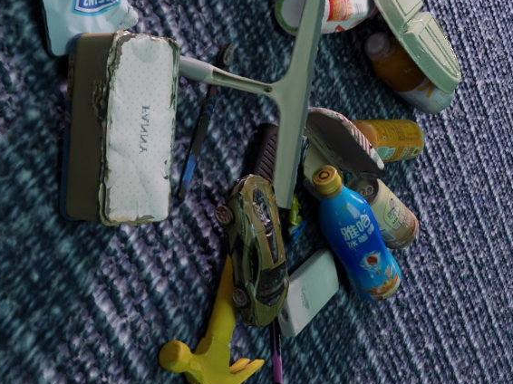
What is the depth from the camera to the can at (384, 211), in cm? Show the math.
Edges: (361, 175), (408, 245)
Physical span across the line of sight ≈ 11.0 cm
Apparent span = √((408 − 361)² + (245 − 175)²) = 84 px
Focal length ≈ 830 px
Depth = focal length × physical span / apparent span = 830 × 11.0 / 84 = 108.7 cm
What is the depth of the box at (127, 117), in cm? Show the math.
Edges: (126, 32), (114, 226)
Physical span across the line of sight ≈ 17.2 cm
Apparent span = √((126 − 114)² + (226 − 32)²) = 194 px
Depth = focal length × physical span / apparent span = 830 × 17.2 / 194 = 73.6 cm
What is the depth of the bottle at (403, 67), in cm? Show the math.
Edges: (366, 39), (443, 110)
Physical span across the line of sight ≈ 14.9 cm
Apparent span = √((443 − 366)² + (110 − 39)²) = 105 px
Depth = focal length × physical span / apparent span = 830 × 14.9 / 105 = 117.8 cm
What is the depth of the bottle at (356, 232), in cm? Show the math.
Edges: (320, 168), (386, 298)
Physical span across the line of sight ≈ 17.7 cm
Apparent span = √((386 − 320)² + (298 − 168)²) = 146 px
Depth = focal length × physical span / apparent span = 830 × 17.7 / 146 = 100.6 cm
